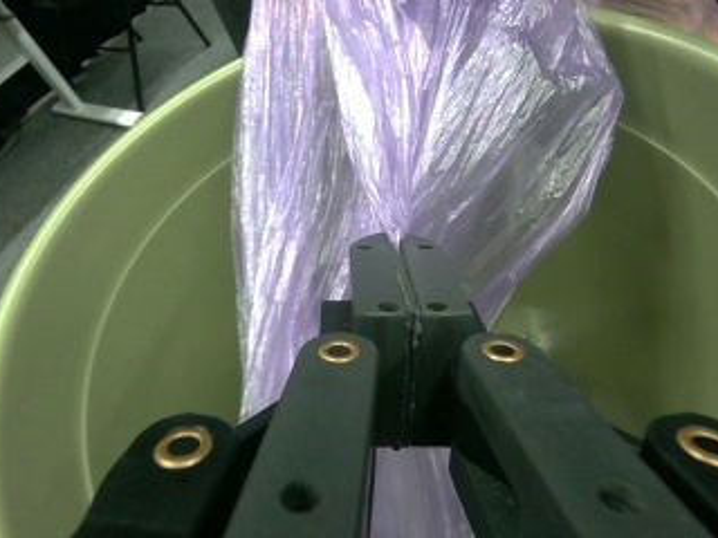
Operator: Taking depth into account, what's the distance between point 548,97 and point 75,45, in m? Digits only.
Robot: 2.345
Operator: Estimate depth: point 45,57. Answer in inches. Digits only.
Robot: 67.0
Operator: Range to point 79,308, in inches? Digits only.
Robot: 6.1
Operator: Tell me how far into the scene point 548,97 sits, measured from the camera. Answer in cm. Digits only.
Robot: 12.8
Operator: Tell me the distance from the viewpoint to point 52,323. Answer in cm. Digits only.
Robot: 14.5
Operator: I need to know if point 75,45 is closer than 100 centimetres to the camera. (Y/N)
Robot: N
